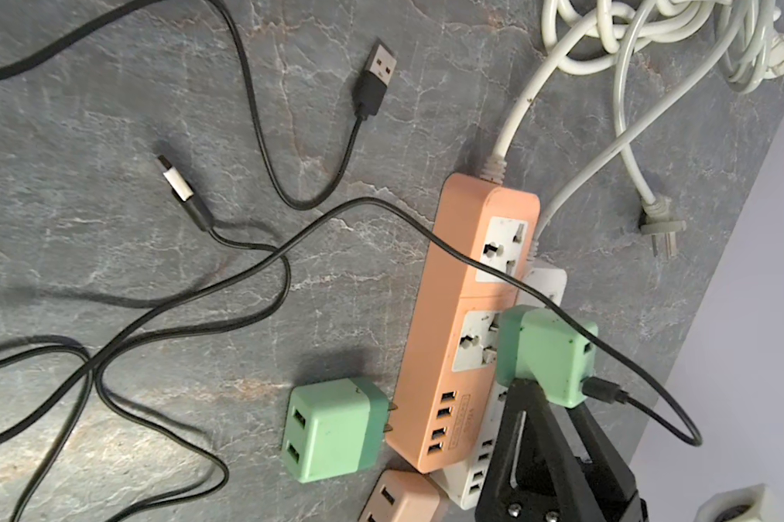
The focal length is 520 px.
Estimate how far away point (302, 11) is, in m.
0.206
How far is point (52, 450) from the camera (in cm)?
19.8
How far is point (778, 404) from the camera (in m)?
0.578
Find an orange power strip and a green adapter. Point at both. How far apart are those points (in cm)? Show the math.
Orange power strip: pixel (487, 213), depth ≈ 26.5 cm
Green adapter: pixel (337, 411), depth ≈ 25.2 cm
Offset in the image plane ≈ 11.8 cm
Depth offset = 26.5 − 25.2 = 1.3 cm
Straight-line distance = √(offset in the image plane² + depth offset²) = √(11.8² + 1.3²) = 11.9 cm
